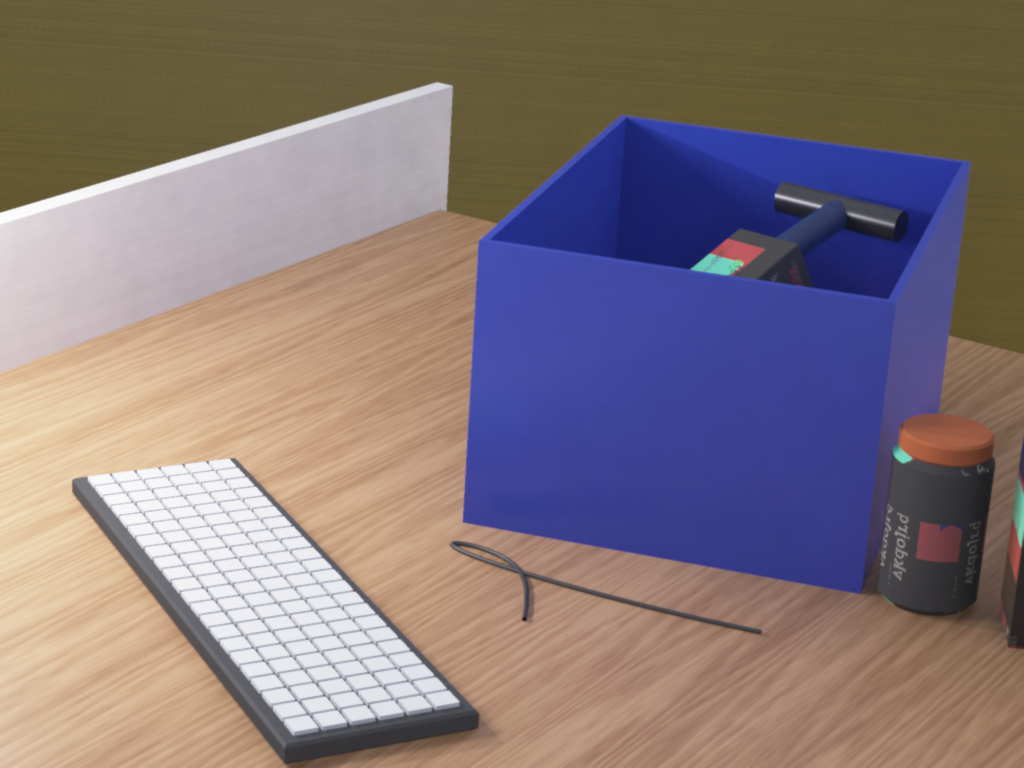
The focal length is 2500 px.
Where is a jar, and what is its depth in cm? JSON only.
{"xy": [936, 514], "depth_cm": 172.6}
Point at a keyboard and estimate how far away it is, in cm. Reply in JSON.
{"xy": [272, 612], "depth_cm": 166.5}
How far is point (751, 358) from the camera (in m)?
1.753
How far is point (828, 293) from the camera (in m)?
1.721
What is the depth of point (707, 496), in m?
1.797
